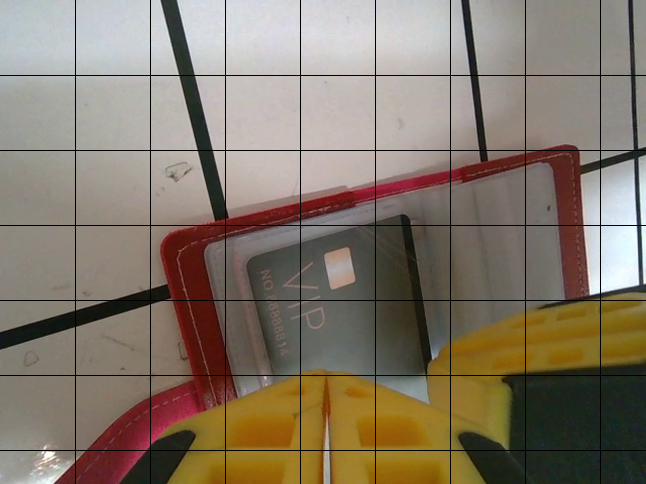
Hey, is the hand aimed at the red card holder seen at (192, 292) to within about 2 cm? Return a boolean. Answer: False
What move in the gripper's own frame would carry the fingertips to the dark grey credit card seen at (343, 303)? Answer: 0.5 cm right / 0.4 cm up / 3.0 cm forward
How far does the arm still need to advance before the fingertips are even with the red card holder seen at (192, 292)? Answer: 1.8 cm
